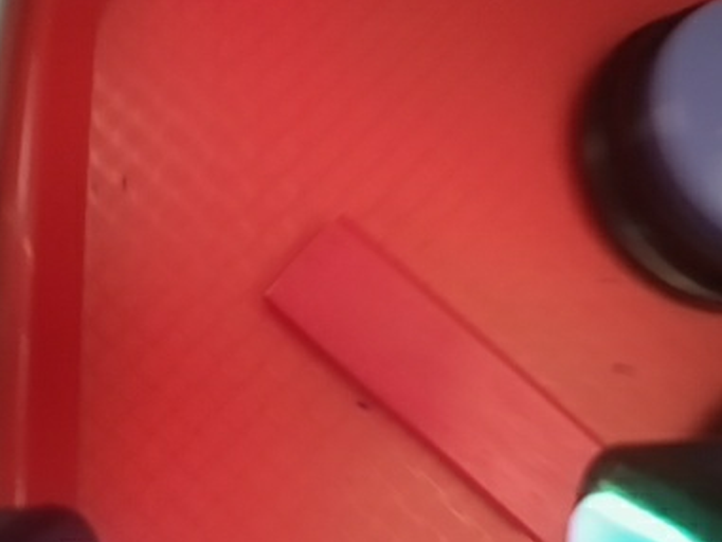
Q: Estimate the distance that separates the spot at (681, 256) and the spot at (143, 21).
[A] 16.8 in
[B] 10.2 in
[C] 6.2 in
A: C
Q: Report the depth value at the spot at (309, 522).
[A] 13.0 in
[B] 5.9 in
A: B
Q: please estimate depth for the spot at (143, 21)
[A] 3.9 in
[B] 7.0 in
A: B
